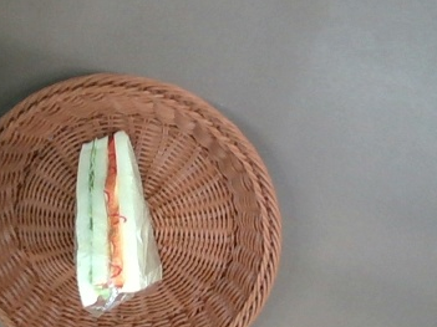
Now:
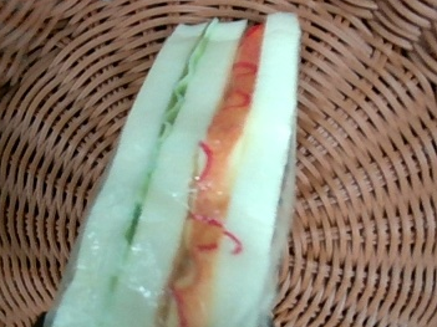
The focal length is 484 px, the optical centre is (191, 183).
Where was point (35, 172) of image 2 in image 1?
[43, 217]
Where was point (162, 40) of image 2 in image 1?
[78, 150]
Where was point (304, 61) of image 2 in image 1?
[138, 140]
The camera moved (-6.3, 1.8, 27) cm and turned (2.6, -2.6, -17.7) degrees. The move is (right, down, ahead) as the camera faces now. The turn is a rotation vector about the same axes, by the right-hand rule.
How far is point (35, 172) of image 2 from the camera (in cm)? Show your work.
Same point in image 1: (43, 217)
Lens distortion: small
Without the rotation = (43, 217) rotated by (-2.6, 2.6, 17.7) degrees = (59, 195)
Shift in x = 59 - 35 = 24 px
Pixels from centre = 59 - 191 = -132 px
Depth = (focal length * move right - pixels from centre * move ahead) / shift = (484 * (-6.3) - (-132) * 27) / 24 = (-3049.2 - (-3564)) / 24 = 514.8 / 24 = 21.4 cm
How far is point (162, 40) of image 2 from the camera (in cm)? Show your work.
Same point in image 1: (78, 150)
Lens distortion: small
Without the rotation = (78, 150) rotated by (-2.6, 2.6, 17.7) degrees = (113, 143)
Shift in y = 143 - 40 = 103 px
Pixels from centre = 143 - 183 = -40 px
Depth = (focal length * move down - pixels from centre * move ahead) / shift = (484 * 1.8 - (-40) * 27) / 103 = (871.2 - (-1080)) / 103 = 1951.2 / 103 = 18.9 cm
